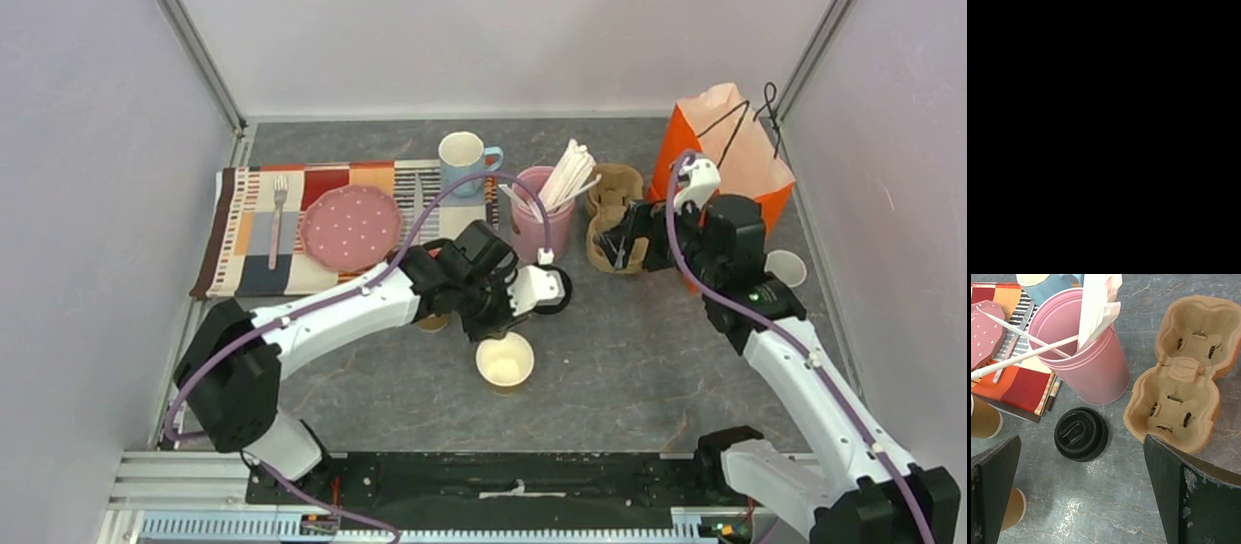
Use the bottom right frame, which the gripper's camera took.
Is the single lidless brown paper cup at x=1015, y=507 right of the gripper or left of it?
left
Please report the left/right offset of the cardboard cup carrier at x=1187, y=381 from the gripper. I need it in cm. A rough figure will do. Number only. Count right as positive.
13
how far ahead of the gripper tips is the black dome lid at x=1080, y=434 along its axis
I need it in cm. A rough figure will do. Number only.
11
How far forward is the single lidless brown paper cup at x=1015, y=507, measured from the fingertips along where the gripper points? I need it in cm. A rough figure will do. Number only.
3
